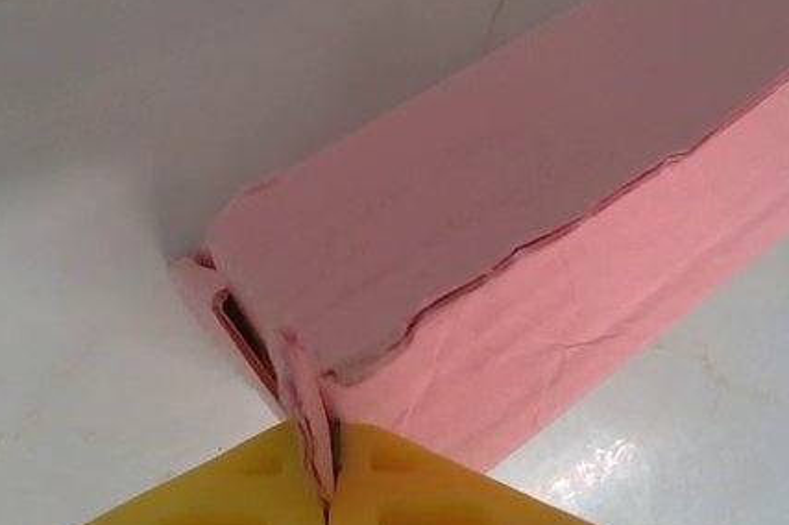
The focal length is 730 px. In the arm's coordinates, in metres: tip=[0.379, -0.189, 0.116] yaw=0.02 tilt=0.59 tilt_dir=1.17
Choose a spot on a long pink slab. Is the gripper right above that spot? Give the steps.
Long pink slab: at (438, 259)
Where the gripper would land: (229, 360)
Error right in the image ≈ 0.014 m
Error up in the image ≈ 0.027 m
Image right, in the arm's axes = (cos(yaw), sin(yaw)) = (cos(0.02), sin(0.02)) = (1.000, 0.020)
Image up, in the arm's axes = (-sin(yaw), cos(yaw)) = (-0.020, 1.000)
Move = error right × image right + error up × image up = 0.014 × (1.000, 0.020) + 0.027 × (-0.020, 1.000) = (0.013, 0.027) m
Target = tip + move = (0.379, -0.189) + (0.013, 0.027) = (0.392, -0.162) m
Length of the move = √(0.013² + 0.027²) = 0.030 m
Lined up (within 0.02 m)? 0.030 ≥ 0.02, so no
